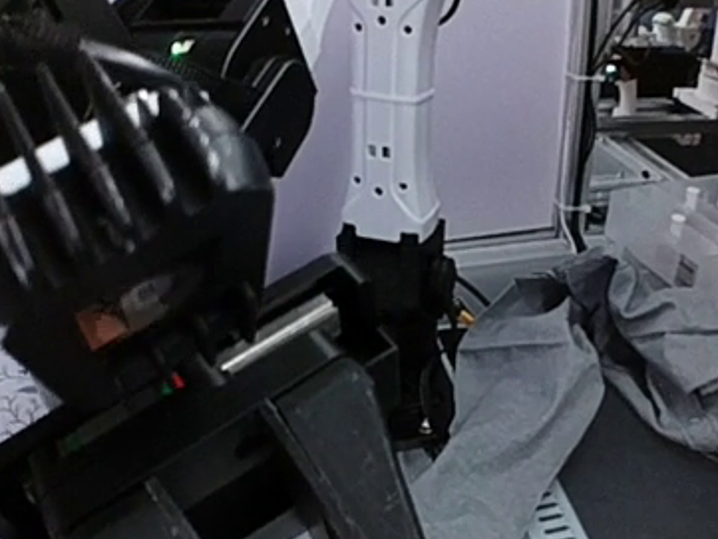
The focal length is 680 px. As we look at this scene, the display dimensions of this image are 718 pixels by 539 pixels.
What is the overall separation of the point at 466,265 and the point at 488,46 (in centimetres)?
24.0

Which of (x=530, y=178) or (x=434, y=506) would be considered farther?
(x=530, y=178)

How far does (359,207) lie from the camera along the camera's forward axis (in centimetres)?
47.9

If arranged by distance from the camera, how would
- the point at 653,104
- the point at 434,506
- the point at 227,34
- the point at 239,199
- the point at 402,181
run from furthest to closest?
the point at 653,104 → the point at 402,181 → the point at 434,506 → the point at 227,34 → the point at 239,199

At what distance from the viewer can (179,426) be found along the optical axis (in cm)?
12.8

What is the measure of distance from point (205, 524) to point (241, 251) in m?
0.086

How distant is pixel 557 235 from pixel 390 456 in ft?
2.326

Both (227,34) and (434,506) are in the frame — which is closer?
(227,34)

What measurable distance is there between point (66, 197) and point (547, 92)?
0.718 metres

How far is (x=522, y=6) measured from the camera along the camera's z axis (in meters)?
0.663

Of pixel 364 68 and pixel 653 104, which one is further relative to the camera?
pixel 653 104

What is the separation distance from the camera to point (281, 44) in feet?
0.809

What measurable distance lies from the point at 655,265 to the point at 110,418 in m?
0.698

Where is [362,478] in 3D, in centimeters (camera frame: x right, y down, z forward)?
(0.1, 3.9, 12.3)

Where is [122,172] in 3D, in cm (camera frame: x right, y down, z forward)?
(-2.4, -1.0, 6.6)

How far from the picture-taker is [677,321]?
0.505 meters

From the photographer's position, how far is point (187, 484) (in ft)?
0.425

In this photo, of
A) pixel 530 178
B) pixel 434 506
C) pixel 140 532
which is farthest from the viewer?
pixel 530 178

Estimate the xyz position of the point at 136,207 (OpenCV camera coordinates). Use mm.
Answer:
(-22, -6, 66)

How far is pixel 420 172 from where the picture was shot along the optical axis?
46.5cm

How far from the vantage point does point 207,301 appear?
9.0 cm

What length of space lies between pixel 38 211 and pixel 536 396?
471 millimetres

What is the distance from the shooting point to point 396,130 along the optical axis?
447 mm
